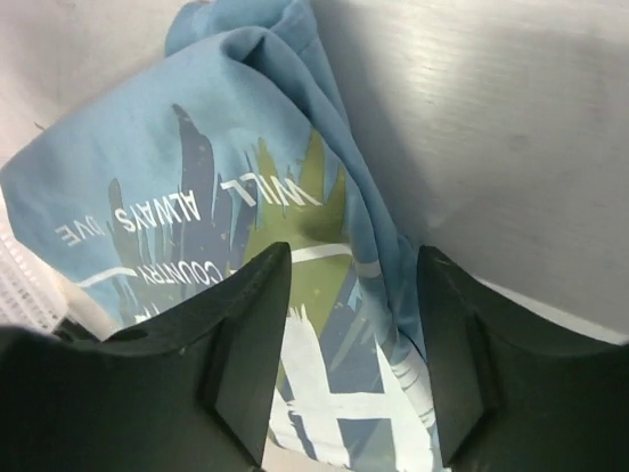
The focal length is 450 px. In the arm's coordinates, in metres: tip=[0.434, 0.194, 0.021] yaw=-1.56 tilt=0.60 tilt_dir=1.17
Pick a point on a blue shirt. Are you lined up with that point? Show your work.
Blue shirt: pixel (194, 198)
Spot straight below the gripper: (353, 253)
Offset right in the picture ~ -0.061 m
Offset up in the picture ~ 0.006 m
Picture right, in the arm's axes = (cos(yaw), sin(yaw)) = (cos(-1.56), sin(-1.56)) = (0.011, -1.000)
Picture up, in the arm's axes = (-sin(yaw), cos(yaw)) = (1.000, 0.011)
Move = offset right * picture right + offset up * picture up = -0.061 * (0.011, -1.000) + 0.006 * (1.000, 0.011) = (0.005, 0.061) m
New position = tip + move = (0.434, 0.194) + (0.005, 0.061) = (0.439, 0.255) m
Length of the move = sqrt(0.005**2 + 0.061**2) = 0.061 m
Lined up (within 0.02 m)? 0.061 >= 0.02, so no
